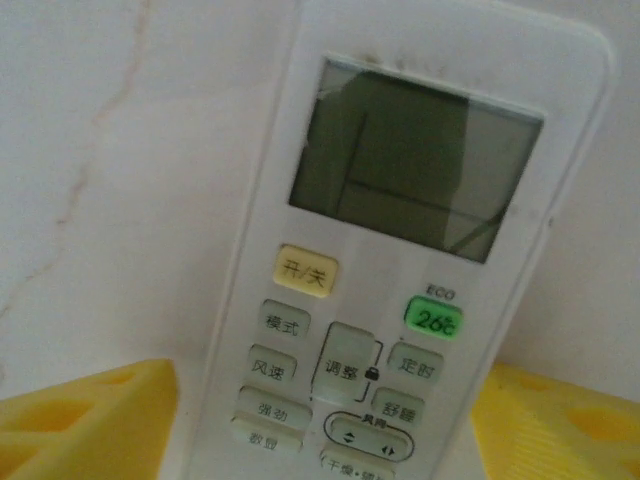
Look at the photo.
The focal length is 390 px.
Measure the remote near (400, 250) to the surface at (314, 265), straight line. -> 17 mm
Would you say the surface at (146, 352) or the remote near (400, 250) is farther from the camera? -> the surface at (146, 352)
what depth is the surface at (204, 82) at -> 86 mm
the surface at (230, 173) further than 60 mm from cam
Answer yes or no. -> yes
Please report the distance between the lens and the surface at (39, 134). -> 94 mm
Estimate how far from the lens the surface at (314, 265) is. -> 79 mm
Give me the depth of the surface at (350, 254). -> 77 mm
How far away does the surface at (595, 272) sit from the point where this was shot? -> 84 mm
